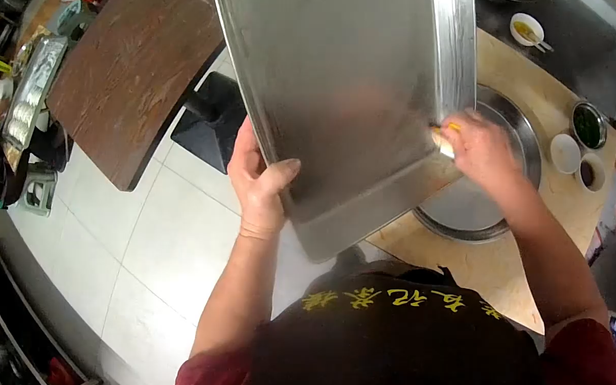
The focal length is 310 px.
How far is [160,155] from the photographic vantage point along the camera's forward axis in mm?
1464

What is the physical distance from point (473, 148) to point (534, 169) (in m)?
0.494

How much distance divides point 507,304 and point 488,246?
16.9 centimetres

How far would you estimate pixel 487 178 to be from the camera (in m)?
0.325

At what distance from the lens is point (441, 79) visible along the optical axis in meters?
0.421

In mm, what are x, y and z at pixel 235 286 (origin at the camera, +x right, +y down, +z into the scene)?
(-84, 104, 337)

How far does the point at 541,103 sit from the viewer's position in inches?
26.71

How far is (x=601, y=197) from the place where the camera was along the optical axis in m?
0.608

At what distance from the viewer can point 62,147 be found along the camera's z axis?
1558mm

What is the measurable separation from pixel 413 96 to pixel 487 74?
0.470m

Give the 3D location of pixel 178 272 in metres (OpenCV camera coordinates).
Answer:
(-0.622, 0.367, 1.368)

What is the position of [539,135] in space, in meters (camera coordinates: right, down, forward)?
(0.594, -0.156, 0.645)

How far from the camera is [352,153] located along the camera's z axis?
43.4 centimetres

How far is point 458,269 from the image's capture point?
70.1cm

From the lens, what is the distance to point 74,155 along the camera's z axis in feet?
5.056
